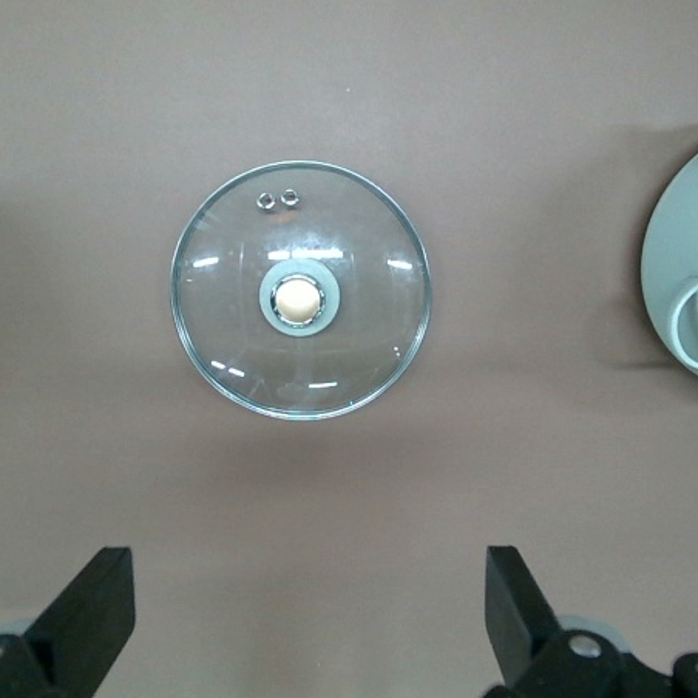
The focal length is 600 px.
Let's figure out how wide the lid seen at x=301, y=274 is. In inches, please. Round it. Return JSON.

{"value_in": 9}

